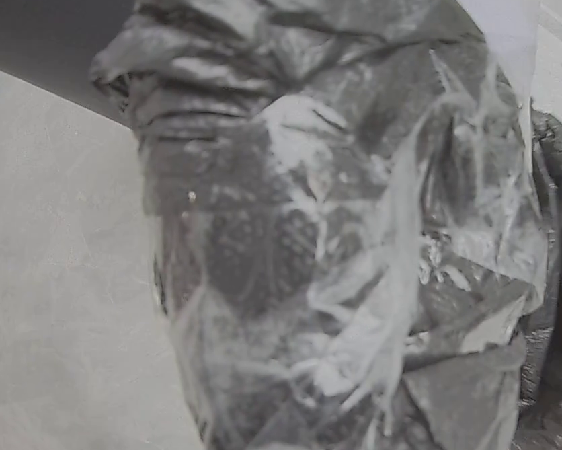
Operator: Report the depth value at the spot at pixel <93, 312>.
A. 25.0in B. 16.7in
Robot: A
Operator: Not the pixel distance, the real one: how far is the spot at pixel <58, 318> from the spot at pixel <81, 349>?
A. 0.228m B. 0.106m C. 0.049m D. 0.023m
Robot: B
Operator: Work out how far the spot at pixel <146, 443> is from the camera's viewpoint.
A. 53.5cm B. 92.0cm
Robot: A
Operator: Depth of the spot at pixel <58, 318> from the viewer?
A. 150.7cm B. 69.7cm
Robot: B
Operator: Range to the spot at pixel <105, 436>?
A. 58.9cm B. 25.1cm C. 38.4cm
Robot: A
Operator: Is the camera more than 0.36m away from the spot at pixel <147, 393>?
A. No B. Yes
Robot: B
